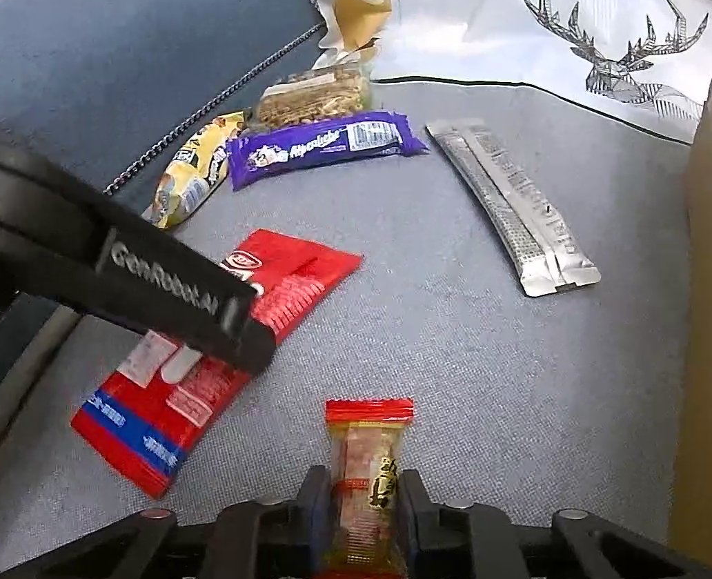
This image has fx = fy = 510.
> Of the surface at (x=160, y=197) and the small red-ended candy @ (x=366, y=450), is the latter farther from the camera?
no
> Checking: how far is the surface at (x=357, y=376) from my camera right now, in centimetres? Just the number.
20.7
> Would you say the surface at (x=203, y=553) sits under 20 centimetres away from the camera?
yes
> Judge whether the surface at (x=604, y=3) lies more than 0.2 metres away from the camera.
yes
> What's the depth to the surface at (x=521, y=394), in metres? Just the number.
0.191
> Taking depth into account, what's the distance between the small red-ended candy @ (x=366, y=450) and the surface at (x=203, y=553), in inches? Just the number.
2.9
